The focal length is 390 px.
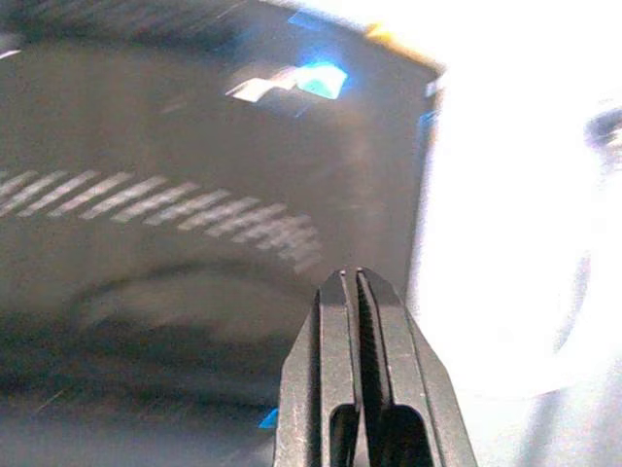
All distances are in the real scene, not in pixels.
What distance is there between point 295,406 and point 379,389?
1.6 cm

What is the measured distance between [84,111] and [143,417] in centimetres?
21.6

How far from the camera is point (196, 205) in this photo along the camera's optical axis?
26.7 cm

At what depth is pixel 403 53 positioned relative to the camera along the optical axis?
9.74 inches

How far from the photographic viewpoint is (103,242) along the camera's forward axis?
0.902 feet

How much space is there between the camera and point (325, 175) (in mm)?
260

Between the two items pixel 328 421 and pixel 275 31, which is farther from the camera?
pixel 275 31

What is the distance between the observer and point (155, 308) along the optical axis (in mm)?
283

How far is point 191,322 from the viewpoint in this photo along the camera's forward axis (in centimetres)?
28.3

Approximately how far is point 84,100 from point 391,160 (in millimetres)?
205

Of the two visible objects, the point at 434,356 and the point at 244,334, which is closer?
the point at 434,356

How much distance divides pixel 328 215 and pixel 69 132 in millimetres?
181

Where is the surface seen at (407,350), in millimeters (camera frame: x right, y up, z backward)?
(19, -24, -76)

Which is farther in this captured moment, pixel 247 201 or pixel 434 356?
pixel 247 201

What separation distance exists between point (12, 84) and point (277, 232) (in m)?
0.198

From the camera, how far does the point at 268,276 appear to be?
0.275 metres

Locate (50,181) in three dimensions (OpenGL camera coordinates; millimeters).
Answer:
(-179, 32, -267)

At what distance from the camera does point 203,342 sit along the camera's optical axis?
28.5cm

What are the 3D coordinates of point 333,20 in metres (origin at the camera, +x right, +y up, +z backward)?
(0.014, 0.129, -0.243)

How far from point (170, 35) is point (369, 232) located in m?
0.179

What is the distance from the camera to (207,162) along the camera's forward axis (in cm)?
26.0
